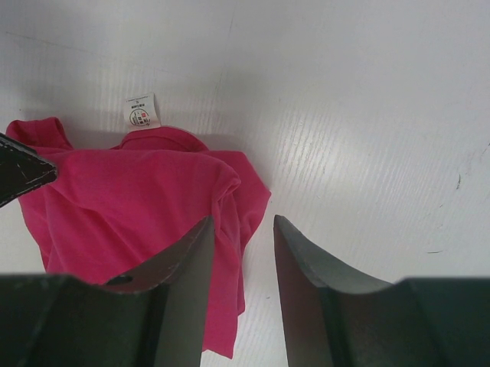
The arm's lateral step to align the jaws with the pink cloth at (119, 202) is 0.084 m left.
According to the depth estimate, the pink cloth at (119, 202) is 0.202 m from the camera.
